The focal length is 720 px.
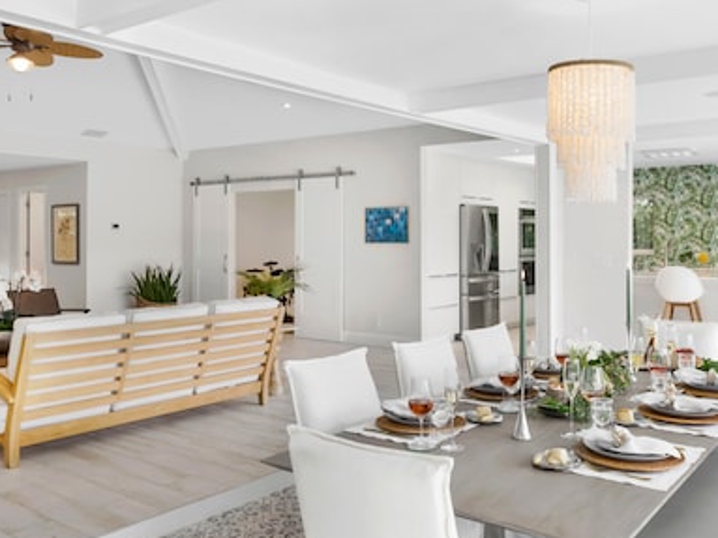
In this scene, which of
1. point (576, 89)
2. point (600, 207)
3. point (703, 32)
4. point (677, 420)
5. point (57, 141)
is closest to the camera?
point (677, 420)

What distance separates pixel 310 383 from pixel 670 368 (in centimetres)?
160

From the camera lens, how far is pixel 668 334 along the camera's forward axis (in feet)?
11.8

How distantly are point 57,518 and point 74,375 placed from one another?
112 centimetres

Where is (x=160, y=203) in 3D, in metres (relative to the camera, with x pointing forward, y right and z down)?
(10.33, -2.83, -0.94)

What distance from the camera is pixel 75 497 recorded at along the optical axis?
365 cm

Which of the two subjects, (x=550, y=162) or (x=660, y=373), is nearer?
(x=660, y=373)

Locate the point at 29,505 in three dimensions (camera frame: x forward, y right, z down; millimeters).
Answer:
(3554, -1584, 1133)

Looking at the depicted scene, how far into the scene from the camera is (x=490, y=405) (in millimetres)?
2899

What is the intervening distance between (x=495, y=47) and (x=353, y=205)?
450cm

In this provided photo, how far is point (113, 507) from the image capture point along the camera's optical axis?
11.6 ft

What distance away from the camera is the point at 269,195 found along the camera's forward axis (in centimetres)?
1217

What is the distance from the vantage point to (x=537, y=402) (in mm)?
2957

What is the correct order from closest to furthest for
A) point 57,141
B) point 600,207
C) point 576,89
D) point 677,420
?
point 677,420 < point 576,89 < point 600,207 < point 57,141

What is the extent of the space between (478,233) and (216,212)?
3718 mm

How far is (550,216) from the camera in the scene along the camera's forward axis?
24.5 ft

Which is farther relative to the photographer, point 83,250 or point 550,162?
point 83,250

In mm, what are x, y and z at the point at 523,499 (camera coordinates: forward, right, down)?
(1944, 444, 619)

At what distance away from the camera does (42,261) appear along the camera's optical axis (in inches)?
424

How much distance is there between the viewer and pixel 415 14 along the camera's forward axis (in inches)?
149

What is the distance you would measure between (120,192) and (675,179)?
25.7 ft

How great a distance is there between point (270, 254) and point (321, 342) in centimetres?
347

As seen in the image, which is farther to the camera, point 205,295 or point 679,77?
point 205,295
